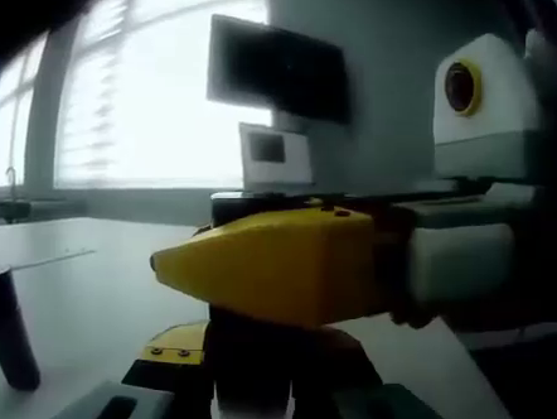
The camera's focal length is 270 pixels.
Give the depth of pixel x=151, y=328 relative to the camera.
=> 22.8 cm
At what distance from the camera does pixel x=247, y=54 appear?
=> 89.5 cm
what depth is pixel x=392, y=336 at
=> 22.1 cm
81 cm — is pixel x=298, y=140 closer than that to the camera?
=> No
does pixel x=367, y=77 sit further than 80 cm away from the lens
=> Yes
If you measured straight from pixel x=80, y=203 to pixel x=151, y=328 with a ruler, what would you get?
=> 183.0 cm
